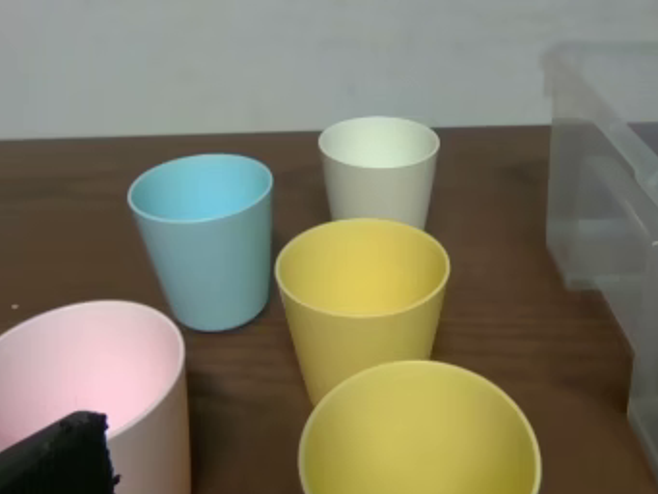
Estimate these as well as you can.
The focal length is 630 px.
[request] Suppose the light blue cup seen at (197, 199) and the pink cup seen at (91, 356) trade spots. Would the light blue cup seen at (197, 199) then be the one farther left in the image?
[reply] yes
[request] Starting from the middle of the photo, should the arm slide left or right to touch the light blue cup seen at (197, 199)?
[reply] left
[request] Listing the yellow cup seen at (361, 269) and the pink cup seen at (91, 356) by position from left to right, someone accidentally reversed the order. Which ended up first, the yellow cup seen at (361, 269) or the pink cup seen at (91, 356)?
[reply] the yellow cup
